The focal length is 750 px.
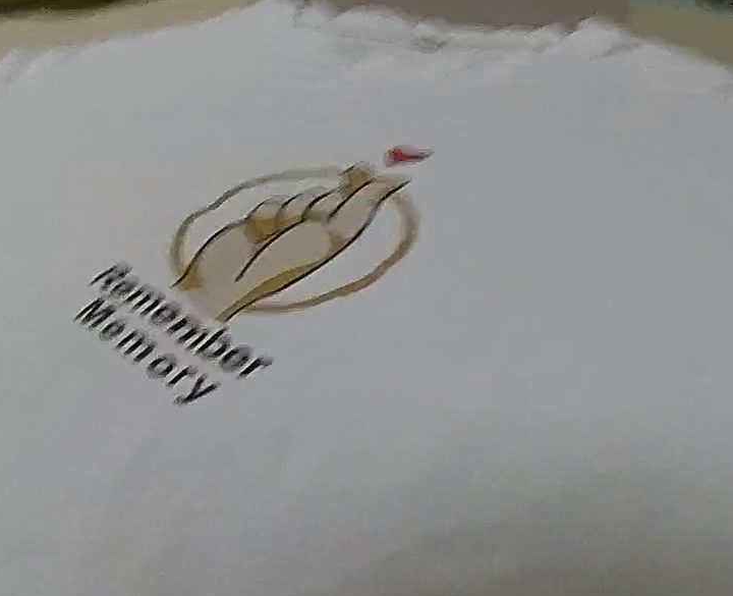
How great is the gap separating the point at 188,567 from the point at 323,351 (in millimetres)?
70

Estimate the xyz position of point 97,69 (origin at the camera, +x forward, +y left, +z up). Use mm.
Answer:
(395, 151, 133)

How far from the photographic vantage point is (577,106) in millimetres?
318

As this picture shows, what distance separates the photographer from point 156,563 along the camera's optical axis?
15.2cm

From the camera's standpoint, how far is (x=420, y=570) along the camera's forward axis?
147 mm

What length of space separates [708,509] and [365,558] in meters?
0.077

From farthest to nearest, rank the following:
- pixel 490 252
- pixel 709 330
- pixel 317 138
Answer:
pixel 317 138
pixel 490 252
pixel 709 330

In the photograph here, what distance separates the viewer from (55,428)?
0.186 metres

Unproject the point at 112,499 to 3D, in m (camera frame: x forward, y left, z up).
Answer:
(0.166, 0.060, -0.045)

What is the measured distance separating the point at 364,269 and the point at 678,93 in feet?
0.690

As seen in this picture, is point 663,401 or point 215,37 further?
point 215,37

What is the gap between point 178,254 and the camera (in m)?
0.242

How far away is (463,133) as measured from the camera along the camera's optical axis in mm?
296

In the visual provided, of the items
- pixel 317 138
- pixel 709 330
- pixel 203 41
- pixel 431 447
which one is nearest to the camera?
pixel 431 447

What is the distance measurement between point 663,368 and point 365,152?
0.146 m

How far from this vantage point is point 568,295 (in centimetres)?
21.3

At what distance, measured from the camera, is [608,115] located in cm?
31.2

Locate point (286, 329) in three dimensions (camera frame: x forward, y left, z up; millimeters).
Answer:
(209, 22, -8)

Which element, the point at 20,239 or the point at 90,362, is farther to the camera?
the point at 20,239

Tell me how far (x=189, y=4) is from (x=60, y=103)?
0.169 metres

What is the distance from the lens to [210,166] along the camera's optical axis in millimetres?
288

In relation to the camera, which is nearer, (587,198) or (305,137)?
(587,198)

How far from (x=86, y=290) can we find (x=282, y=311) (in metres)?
0.068
